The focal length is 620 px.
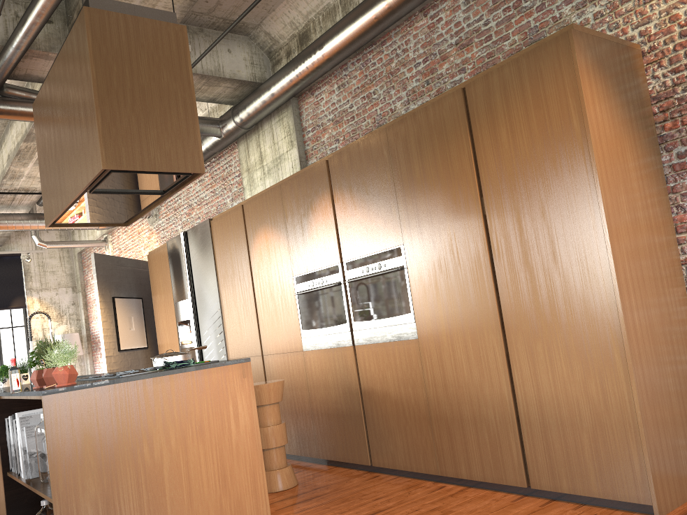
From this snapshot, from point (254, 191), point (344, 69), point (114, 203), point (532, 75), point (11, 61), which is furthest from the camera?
point (254, 191)

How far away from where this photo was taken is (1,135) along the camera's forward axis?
10169 millimetres

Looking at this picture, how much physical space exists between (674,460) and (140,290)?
30.3 feet

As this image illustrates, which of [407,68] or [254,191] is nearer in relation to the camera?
[407,68]

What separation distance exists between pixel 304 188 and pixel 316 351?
5.45 feet

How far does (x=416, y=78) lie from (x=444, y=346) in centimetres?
287

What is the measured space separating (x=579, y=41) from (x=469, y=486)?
10.8 ft

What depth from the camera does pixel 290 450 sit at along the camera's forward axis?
22.2 ft

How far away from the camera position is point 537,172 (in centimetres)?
412

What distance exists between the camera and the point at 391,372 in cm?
537

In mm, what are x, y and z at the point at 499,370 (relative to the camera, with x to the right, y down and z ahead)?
(1124, 812, 4436)

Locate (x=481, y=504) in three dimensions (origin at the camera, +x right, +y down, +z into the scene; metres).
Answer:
(0.97, 1.74, 4.28)

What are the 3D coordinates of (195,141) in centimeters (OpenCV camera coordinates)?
(-98, -77, 414)

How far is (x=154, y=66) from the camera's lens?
160 inches

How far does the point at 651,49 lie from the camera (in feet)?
14.4

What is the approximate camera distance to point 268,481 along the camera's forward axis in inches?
217

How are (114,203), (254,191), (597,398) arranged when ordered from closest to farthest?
1. (597,398)
2. (114,203)
3. (254,191)

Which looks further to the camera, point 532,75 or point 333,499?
point 333,499

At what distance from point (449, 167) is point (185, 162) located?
196cm

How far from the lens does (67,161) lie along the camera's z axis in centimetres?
436

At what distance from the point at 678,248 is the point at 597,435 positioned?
143 cm

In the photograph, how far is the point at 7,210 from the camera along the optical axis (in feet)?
40.9
